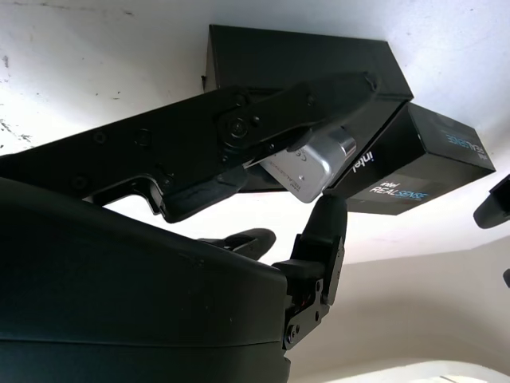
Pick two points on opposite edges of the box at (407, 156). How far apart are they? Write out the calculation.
True span: about 12.1 cm
Edge pixels: (333, 190), (471, 128)
Span in pixels = sqrt((471 - 333)^2 + (190 - 128)^2) = 151 px
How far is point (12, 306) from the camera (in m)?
0.044
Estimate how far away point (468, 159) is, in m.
0.221
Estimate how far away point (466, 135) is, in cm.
24.0
